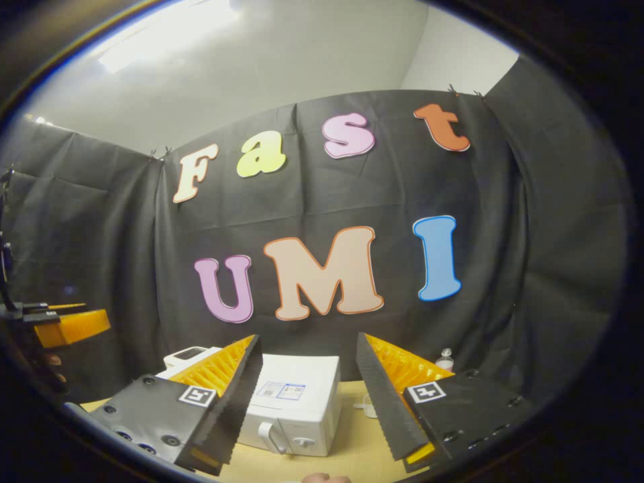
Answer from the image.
1. which of point (191, 129) and point (369, 384) does the camera see from farther away
Options: point (191, 129) | point (369, 384)
point (191, 129)
2. Can you estimate how far point (172, 264) is from point (264, 144)?
Options: 9.6cm | 76.3cm | 19.2cm | 38.3cm
76.3cm
3. how far is it point (351, 388) to point (258, 307)
Options: 23.5cm | 48.8cm
48.8cm
4. Distance from camera to point (270, 183): does it exceed 30cm?
Options: Yes | No
Yes
5. What's farther from the viewpoint: point (172, 264) or point (351, 388)?
Options: point (351, 388) | point (172, 264)
point (172, 264)
